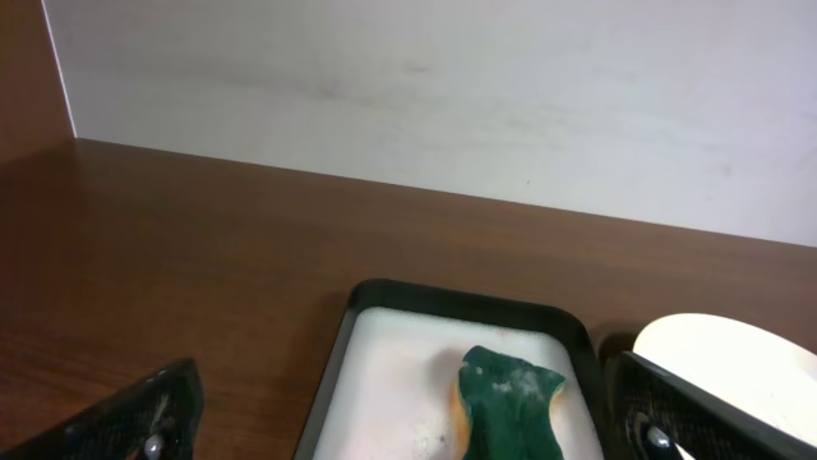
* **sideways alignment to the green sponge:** right: 2.4 in
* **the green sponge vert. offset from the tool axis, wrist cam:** down: 5.3 in
